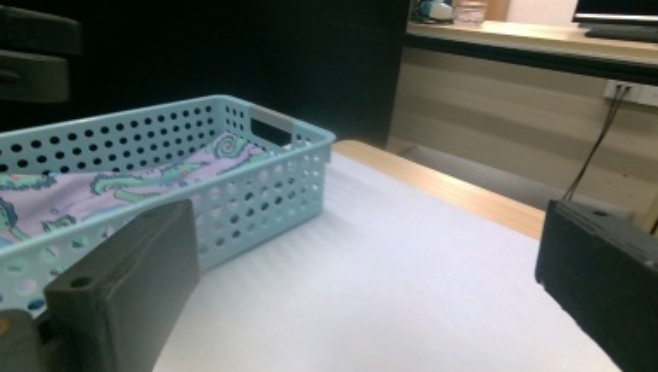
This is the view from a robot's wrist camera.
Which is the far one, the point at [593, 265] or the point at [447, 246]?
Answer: the point at [447, 246]
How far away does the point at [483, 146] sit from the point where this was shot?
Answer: 1.451 meters
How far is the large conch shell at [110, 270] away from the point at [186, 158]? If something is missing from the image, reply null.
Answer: null
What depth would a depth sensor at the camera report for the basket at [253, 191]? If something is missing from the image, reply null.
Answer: 0.305 meters
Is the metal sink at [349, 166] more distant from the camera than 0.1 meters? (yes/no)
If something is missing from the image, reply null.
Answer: null
